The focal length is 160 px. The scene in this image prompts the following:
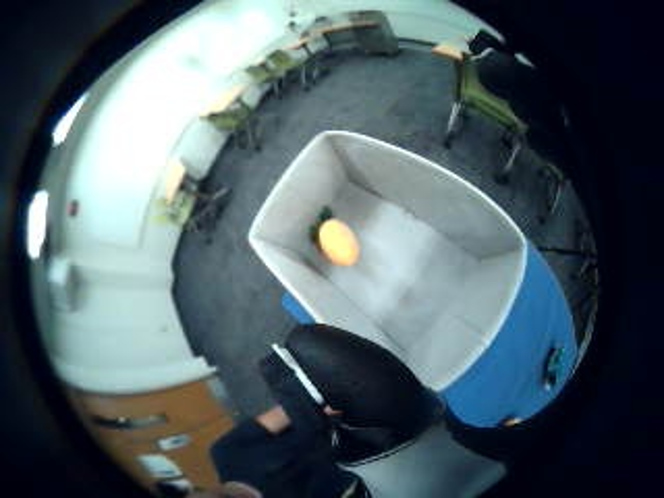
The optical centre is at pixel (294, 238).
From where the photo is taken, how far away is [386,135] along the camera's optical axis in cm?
107.1

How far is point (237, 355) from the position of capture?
1389 millimetres

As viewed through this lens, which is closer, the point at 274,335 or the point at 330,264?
the point at 330,264

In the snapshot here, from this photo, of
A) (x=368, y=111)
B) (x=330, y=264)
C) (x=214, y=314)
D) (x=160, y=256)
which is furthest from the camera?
(x=160, y=256)

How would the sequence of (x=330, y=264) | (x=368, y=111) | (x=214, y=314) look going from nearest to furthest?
(x=330, y=264) < (x=368, y=111) < (x=214, y=314)

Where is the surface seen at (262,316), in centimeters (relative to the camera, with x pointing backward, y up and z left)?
(-133.3, -69.7, 29.3)

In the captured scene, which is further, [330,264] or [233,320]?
[233,320]

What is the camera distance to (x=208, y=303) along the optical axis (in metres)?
1.757

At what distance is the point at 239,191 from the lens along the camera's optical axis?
1822 millimetres

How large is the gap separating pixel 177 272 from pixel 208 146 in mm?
2174

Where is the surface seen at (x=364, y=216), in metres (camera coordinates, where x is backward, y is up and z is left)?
(-0.335, 0.048, -0.151)

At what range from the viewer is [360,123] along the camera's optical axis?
122.0 cm

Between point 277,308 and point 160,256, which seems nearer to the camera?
point 277,308

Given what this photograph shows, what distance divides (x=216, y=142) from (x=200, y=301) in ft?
7.789

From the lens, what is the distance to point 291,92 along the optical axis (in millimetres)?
1840

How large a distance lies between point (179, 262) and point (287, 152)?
2475mm

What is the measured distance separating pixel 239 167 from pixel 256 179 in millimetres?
466

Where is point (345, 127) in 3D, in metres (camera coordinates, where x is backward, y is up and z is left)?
(-1.285, 1.049, -0.471)

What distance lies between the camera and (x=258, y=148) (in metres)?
1.828

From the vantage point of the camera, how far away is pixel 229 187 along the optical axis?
1.956 meters

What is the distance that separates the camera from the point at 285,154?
1.575 m

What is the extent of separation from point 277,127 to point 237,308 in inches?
84.83

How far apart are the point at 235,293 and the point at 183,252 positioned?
153.4 centimetres
